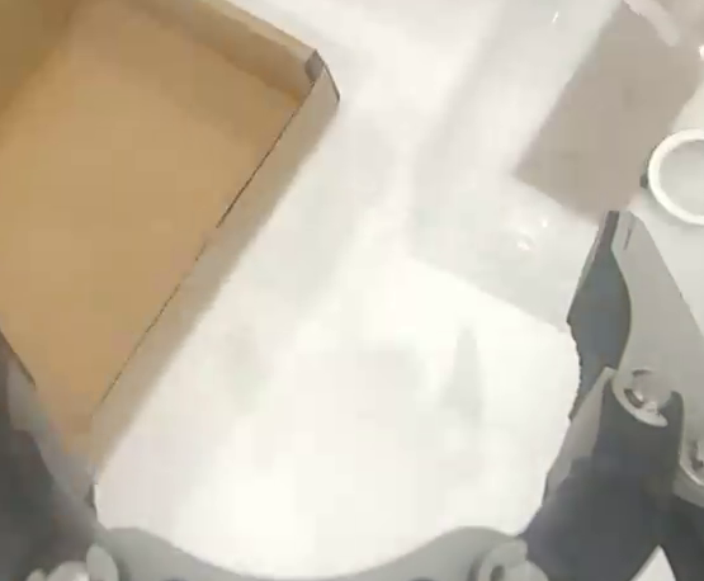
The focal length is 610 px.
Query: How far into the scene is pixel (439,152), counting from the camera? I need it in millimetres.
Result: 339 mm
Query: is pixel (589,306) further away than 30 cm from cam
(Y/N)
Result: N
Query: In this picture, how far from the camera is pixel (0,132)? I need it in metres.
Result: 0.390 m
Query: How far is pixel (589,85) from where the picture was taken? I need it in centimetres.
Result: 33.2 cm
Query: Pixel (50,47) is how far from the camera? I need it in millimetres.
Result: 389 mm
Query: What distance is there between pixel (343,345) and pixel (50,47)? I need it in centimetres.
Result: 29.0 cm
